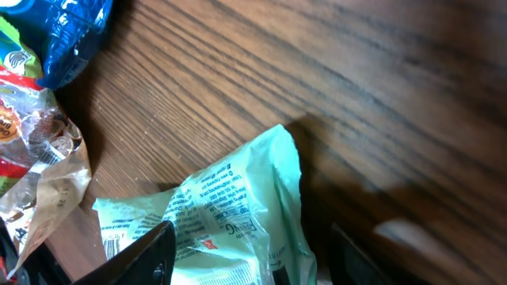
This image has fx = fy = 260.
Which sideways nudge to the snack pouch located at (44, 167) is the risky one with the pale green packet located at (231, 209) nearby, right or left from the camera's view? Answer in JSON. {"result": "right"}
For someone opposite the camera, to bring the snack pouch located at (44, 167) closer to the pale green packet located at (231, 209), should I say move it to your left or right? Answer in JSON. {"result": "left"}
